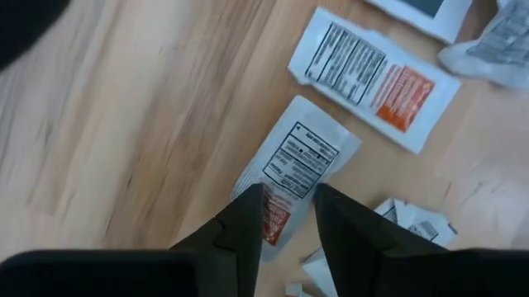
1. The white antiseptic wipe packet at pixel (388, 87) left of the gripper? True or false?
False
